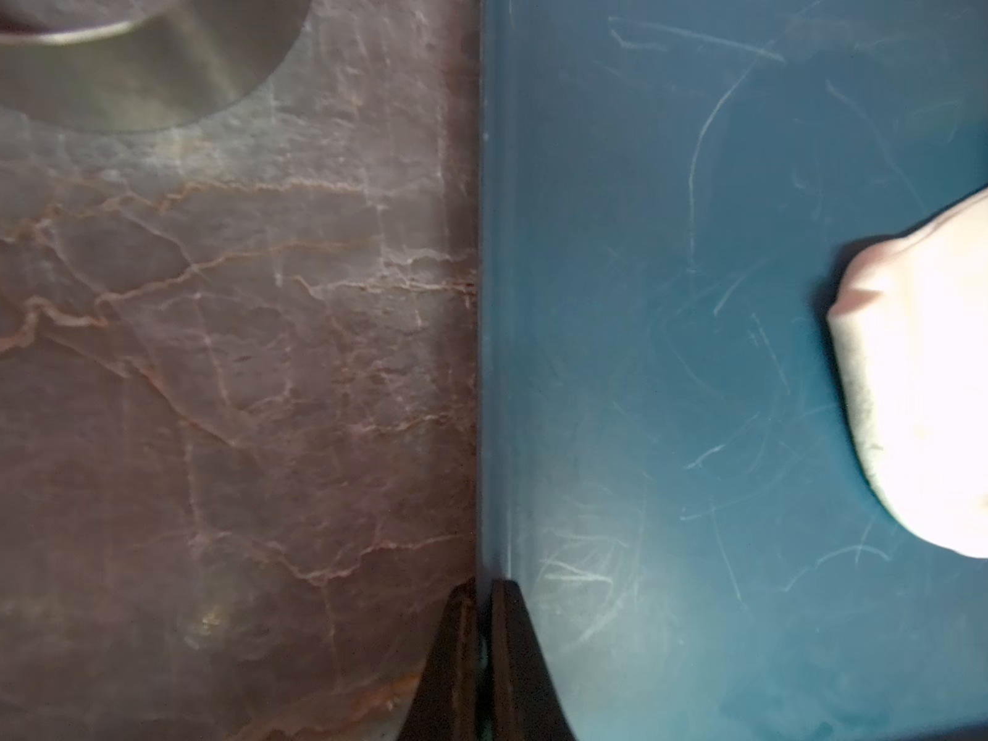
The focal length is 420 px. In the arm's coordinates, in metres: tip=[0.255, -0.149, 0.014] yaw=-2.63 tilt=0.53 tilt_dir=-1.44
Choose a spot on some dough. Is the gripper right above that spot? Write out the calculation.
Dough: pixel (940, 317)
Where the gripper would land: (484, 599)
Error right in the image ≈ 0.120 m
Error up in the image ≈ 0.062 m
Image right, in the arm's axes = (cos(yaw), sin(yaw)) = (cos(-2.63), sin(-2.63)) = (-0.872, -0.490)
Image up, in the arm's axes = (-sin(yaw), cos(yaw)) = (0.490, -0.872)
Move = error right * image right + error up * image up = 0.120 * (-0.872, -0.490) + 0.062 * (0.490, -0.872) = (-0.074, -0.113) m
New position = tip + move = (0.255, -0.149) + (-0.074, -0.113) = (0.181, -0.262) m
Length of the move = sqrt((-0.074)^2 + (-0.113)^2) = 0.135 m
Lined up (within 0.02 m)? 0.135 >= 0.02, so no
